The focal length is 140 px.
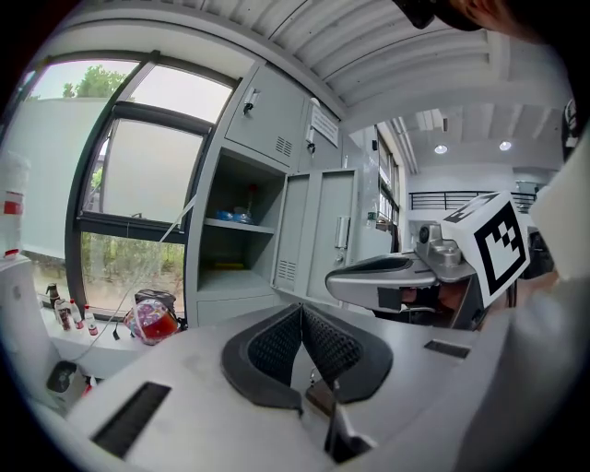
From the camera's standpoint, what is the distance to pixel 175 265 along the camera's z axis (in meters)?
0.794

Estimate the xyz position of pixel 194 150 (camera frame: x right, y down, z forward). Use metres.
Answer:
(-0.769, -0.636, 0.806)

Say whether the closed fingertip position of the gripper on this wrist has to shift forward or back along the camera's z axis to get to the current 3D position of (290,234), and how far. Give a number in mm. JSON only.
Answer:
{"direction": "forward", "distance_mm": 361}

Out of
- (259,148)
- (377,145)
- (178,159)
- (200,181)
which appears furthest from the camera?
(377,145)

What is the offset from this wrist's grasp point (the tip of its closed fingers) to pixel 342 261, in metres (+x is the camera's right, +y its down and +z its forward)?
(0.119, 0.019, 0.266)

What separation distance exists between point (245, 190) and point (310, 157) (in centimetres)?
38.2

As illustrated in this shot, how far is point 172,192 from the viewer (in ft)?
2.483

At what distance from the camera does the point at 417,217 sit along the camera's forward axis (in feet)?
15.155

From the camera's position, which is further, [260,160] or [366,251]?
[366,251]

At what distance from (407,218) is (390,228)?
3.500 m

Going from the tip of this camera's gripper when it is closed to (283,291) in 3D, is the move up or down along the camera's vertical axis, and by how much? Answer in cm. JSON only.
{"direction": "down", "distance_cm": 15.1}

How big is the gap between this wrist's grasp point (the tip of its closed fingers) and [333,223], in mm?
325

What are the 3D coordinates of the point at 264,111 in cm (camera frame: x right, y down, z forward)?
(-11.9, -45.2, 39.9)

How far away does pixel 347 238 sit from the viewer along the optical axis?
1.237 feet

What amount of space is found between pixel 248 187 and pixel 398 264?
757 millimetres

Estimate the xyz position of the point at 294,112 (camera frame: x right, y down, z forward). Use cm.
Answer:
(-1.1, -52.6, 48.3)

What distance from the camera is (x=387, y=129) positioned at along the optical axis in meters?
3.133

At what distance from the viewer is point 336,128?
2.208 feet

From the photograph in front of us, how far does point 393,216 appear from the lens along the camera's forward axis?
403.5 cm

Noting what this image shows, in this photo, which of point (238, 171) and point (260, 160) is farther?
point (238, 171)

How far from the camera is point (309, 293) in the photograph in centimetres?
41.5

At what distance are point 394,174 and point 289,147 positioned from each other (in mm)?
5794

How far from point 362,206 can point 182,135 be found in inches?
56.26

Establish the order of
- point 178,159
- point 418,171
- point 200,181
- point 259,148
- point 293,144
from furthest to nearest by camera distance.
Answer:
point 418,171 > point 178,159 > point 293,144 > point 259,148 > point 200,181

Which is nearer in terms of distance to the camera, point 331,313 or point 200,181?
point 331,313

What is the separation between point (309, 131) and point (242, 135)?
326mm

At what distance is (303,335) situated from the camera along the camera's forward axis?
96 millimetres
